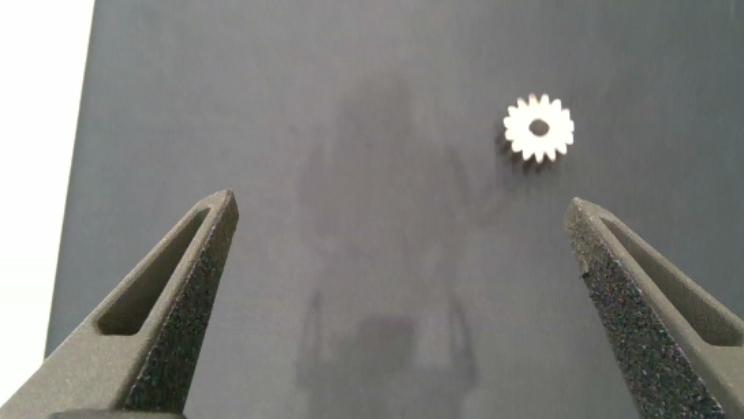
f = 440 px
Seen from the camera, the pale silver blunt-toothed larger gear lies at a depth of 327 mm.
Measured across, the pale silver blunt-toothed larger gear comes to 49 mm.
